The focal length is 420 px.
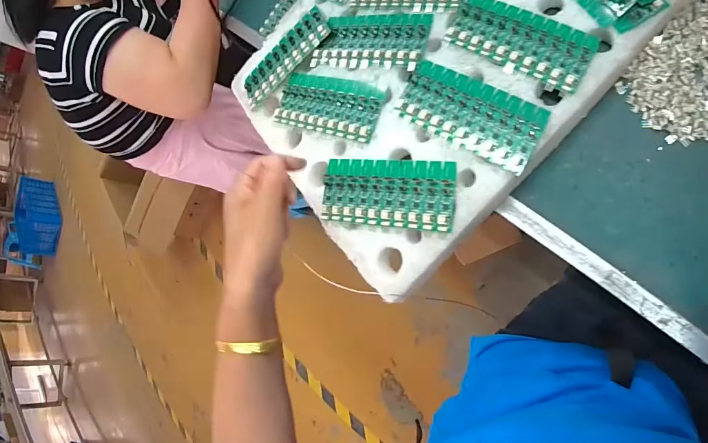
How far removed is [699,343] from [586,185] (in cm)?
18.1

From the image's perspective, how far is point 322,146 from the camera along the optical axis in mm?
445

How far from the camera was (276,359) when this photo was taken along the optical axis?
1.122 feet

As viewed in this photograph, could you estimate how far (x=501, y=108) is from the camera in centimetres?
34.2

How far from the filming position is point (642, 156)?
304 mm

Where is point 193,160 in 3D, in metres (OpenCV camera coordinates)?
(-0.367, -0.129, 0.897)

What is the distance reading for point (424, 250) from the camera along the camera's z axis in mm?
375

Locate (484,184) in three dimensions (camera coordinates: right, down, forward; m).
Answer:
(0.111, -0.031, 0.348)

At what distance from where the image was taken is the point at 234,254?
1.078 ft

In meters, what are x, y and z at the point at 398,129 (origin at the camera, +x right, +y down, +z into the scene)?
(0.041, -0.088, 0.398)

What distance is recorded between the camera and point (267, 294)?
1.103 ft

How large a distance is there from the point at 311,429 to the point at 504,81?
144.8 centimetres

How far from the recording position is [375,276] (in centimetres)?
40.1

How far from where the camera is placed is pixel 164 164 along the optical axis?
2.903 feet

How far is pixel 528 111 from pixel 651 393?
0.301m

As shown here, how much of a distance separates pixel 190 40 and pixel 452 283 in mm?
889
